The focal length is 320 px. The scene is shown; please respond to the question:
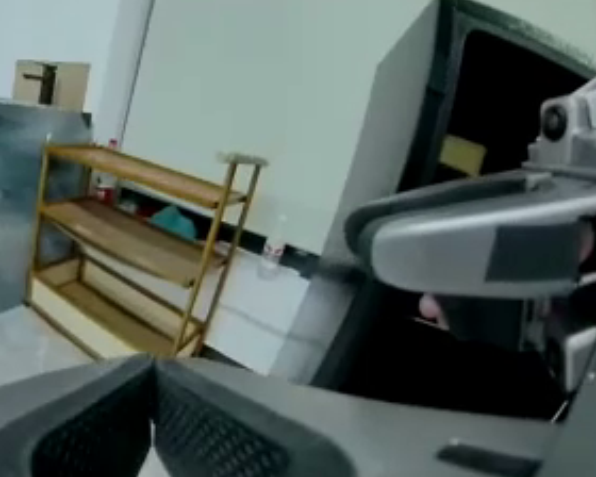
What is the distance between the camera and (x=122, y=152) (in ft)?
3.708

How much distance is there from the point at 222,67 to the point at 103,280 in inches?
40.47

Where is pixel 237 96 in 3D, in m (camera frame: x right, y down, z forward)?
(-0.199, -0.532, 1.147)

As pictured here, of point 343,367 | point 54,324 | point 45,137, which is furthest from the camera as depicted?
point 54,324

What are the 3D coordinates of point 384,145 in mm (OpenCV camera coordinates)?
(133, -133, 500)

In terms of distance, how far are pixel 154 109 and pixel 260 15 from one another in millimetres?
581

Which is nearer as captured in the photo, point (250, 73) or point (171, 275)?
point (171, 275)

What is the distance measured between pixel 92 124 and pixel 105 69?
0.240 meters

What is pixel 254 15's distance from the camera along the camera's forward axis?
1067 mm

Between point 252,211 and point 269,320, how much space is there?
1.317 feet

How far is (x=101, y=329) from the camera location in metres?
0.894

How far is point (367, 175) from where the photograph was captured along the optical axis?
0.570m

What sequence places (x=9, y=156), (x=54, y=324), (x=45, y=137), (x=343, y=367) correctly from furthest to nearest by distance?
(x=54, y=324) > (x=45, y=137) > (x=9, y=156) > (x=343, y=367)

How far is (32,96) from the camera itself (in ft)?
3.182

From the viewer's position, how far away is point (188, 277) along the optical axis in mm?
844

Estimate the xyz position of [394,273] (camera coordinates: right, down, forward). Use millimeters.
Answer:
(35, 13, 126)

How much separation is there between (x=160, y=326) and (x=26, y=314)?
558mm

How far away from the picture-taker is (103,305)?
117.0cm

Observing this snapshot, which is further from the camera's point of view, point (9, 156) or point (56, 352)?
point (56, 352)

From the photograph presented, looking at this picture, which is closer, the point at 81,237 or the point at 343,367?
the point at 343,367

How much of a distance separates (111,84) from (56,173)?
451 millimetres

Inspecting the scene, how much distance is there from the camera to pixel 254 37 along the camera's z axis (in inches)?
42.75

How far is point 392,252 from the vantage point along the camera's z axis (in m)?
0.124
